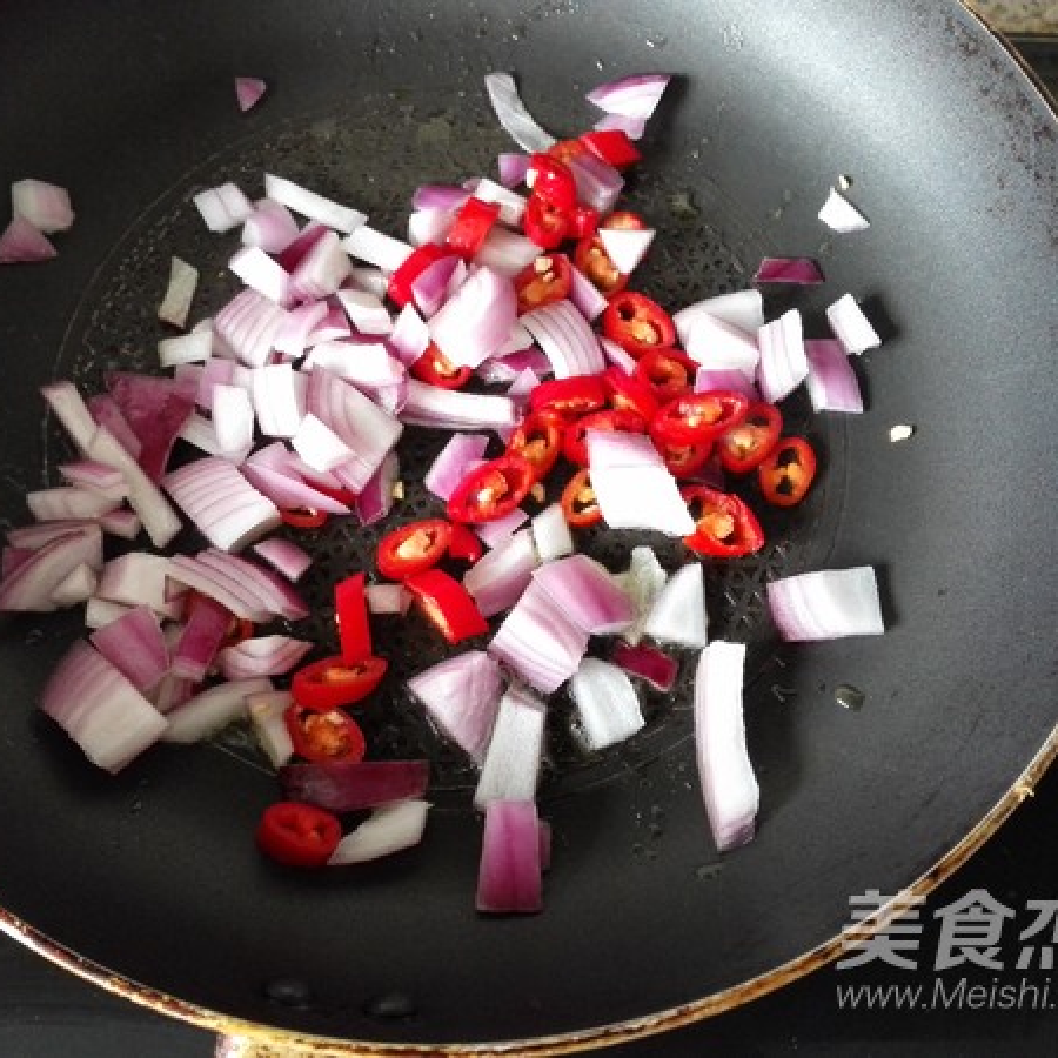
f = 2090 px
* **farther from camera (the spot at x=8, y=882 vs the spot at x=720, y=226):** the spot at x=720, y=226
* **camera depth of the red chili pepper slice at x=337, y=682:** 0.366 m
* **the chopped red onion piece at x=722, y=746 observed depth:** 0.364 m
